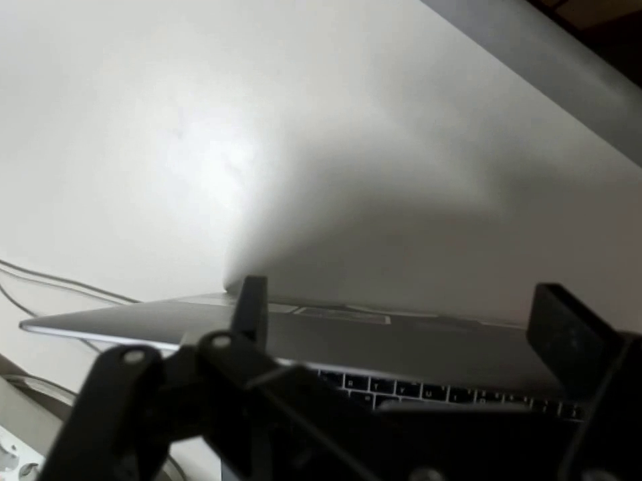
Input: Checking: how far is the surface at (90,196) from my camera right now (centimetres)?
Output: 37.9 centimetres
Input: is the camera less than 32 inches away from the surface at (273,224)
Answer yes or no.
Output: Yes
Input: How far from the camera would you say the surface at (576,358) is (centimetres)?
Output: 13.5 centimetres
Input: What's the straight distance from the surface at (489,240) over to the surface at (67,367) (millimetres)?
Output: 371 millimetres
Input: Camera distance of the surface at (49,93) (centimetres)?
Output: 36.0 centimetres
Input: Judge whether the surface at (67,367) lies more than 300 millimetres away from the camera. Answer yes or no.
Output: Yes
